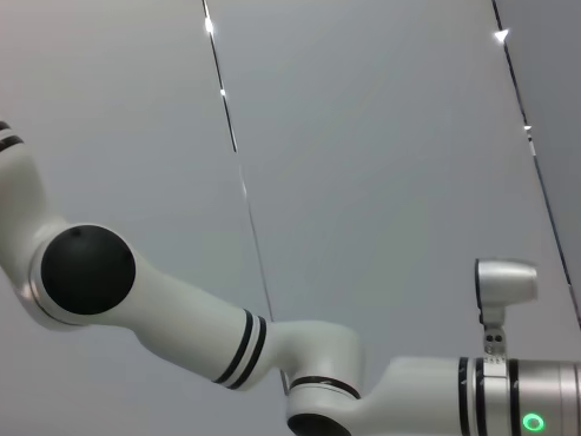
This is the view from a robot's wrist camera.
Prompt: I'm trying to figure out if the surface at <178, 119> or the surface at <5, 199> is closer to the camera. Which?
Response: Should be the surface at <5, 199>.

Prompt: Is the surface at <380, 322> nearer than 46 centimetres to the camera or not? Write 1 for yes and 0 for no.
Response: 0

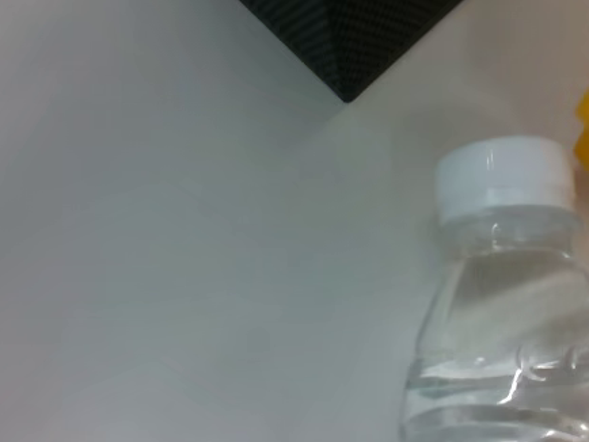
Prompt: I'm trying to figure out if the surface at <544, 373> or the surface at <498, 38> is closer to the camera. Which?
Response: Should be the surface at <544, 373>.

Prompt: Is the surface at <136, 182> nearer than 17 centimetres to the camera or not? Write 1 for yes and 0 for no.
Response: 0

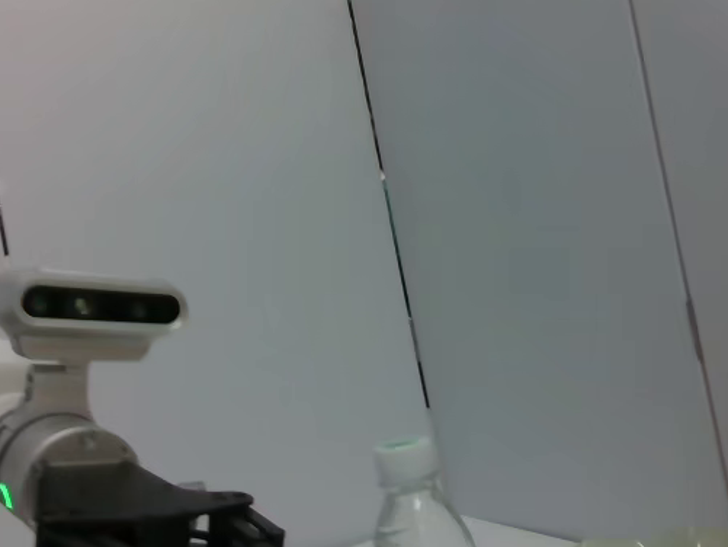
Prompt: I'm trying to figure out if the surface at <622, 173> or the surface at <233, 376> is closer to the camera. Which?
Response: Should be the surface at <622, 173>.

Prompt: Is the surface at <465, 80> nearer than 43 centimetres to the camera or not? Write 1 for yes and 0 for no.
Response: 0

